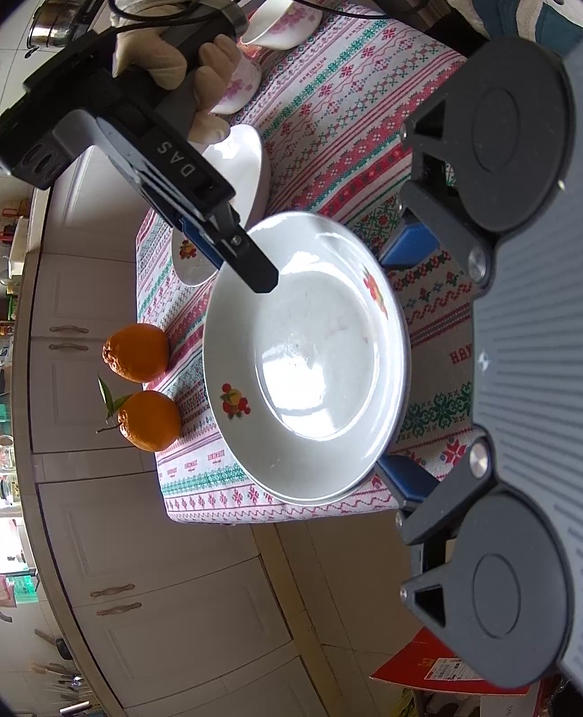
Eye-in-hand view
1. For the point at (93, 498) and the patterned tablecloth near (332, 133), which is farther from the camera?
point at (93, 498)
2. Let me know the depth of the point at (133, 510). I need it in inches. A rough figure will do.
33
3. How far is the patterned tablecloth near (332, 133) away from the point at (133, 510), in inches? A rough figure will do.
40
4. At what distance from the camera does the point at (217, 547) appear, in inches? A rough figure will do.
37
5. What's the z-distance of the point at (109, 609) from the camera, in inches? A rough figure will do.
24
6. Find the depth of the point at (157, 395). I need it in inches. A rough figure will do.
15
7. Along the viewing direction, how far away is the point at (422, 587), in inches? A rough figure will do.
3
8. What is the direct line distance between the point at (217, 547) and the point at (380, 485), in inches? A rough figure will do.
38
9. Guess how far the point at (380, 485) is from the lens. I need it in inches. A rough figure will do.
8
